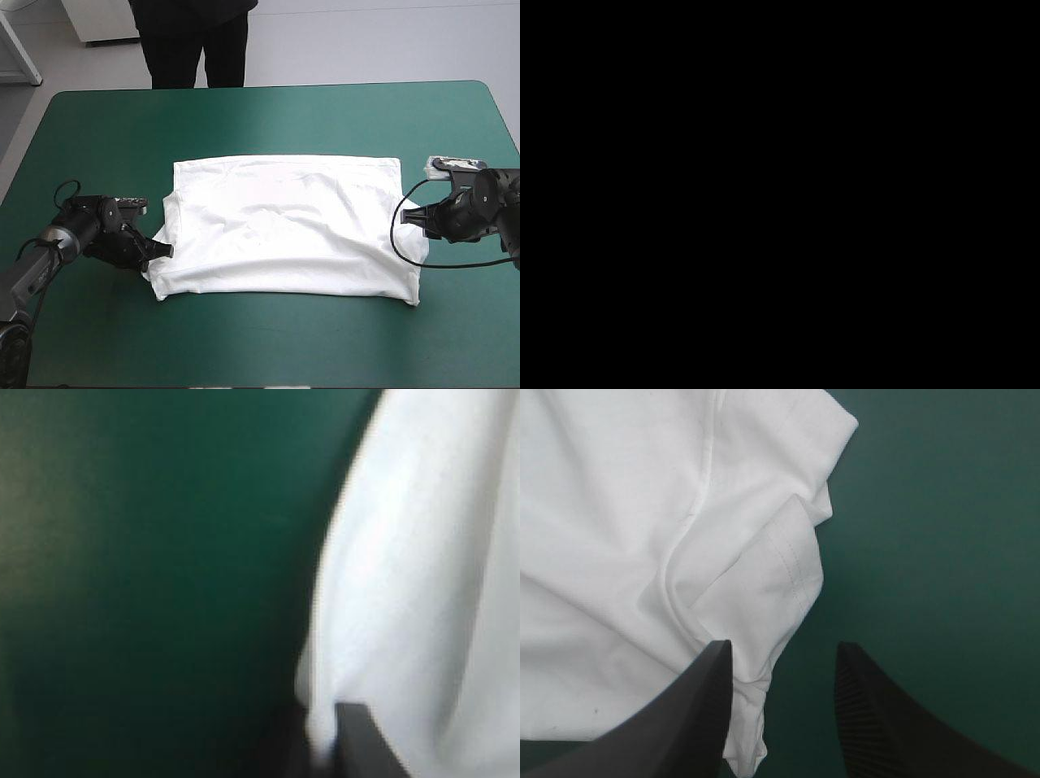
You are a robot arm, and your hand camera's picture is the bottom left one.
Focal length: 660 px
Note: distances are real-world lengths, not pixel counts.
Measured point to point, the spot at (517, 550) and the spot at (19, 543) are 81 millimeters apart.
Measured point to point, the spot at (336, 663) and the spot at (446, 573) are 25 millimeters apart.
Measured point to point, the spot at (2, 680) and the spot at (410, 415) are 80 millimeters apart.
